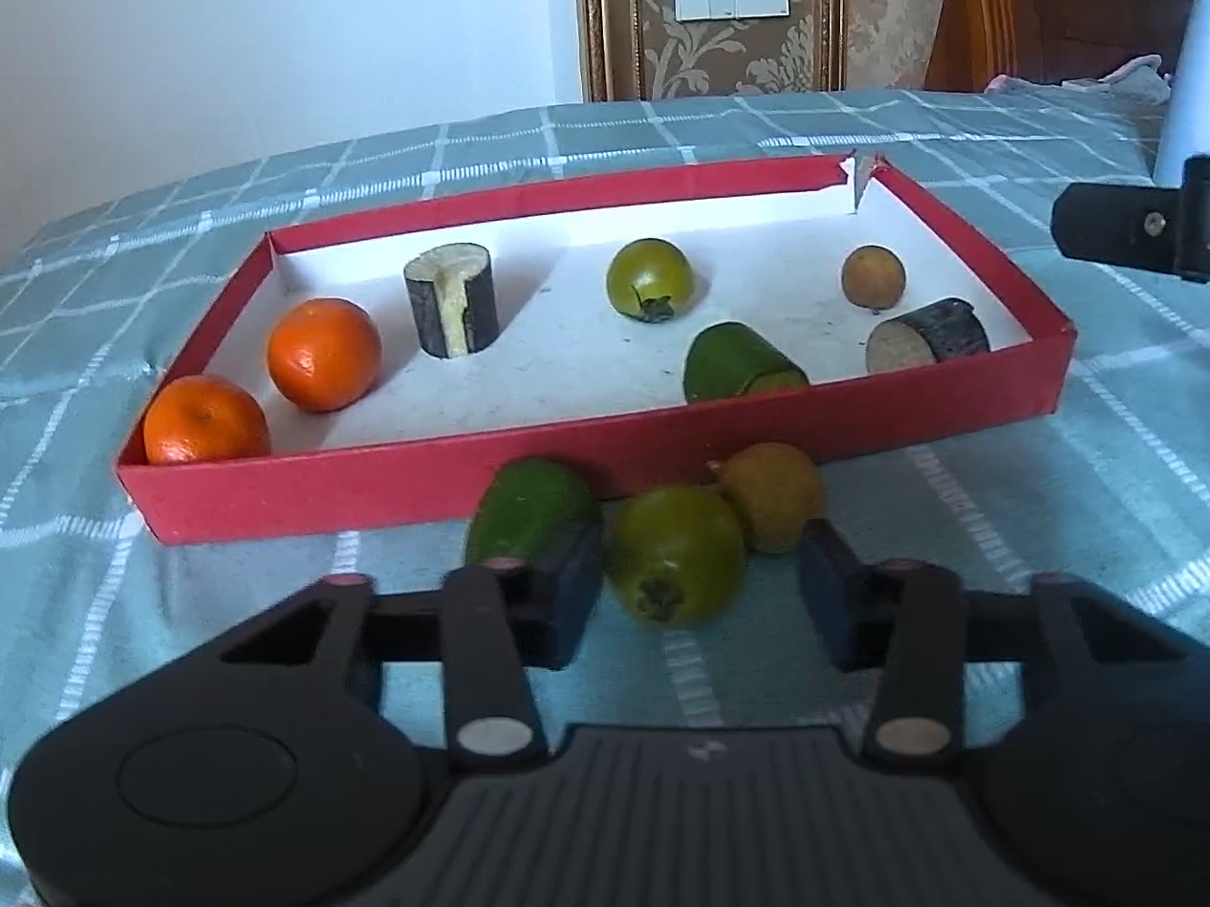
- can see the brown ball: yes
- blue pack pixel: no blue pack in view
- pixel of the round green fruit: [676, 553]
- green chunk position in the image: [739, 367]
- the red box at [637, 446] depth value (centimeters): 18.6
